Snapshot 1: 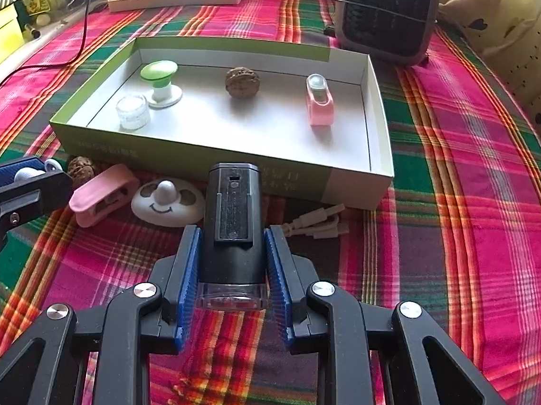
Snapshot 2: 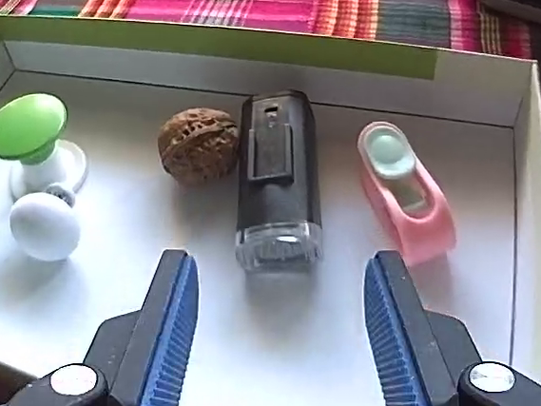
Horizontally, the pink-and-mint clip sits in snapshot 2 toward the right.
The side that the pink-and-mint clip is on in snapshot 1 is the left.
